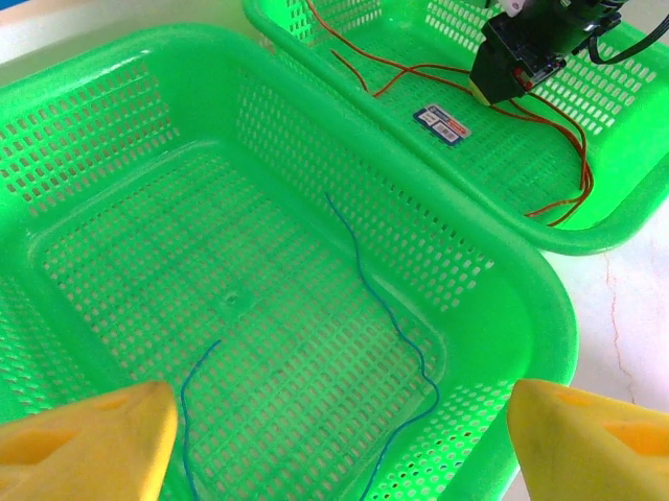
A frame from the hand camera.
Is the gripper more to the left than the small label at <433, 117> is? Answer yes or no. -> Yes
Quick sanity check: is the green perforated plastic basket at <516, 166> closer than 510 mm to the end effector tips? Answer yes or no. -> Yes
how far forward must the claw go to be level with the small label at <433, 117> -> Something like 37.0 cm.
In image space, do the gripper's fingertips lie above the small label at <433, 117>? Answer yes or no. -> No.
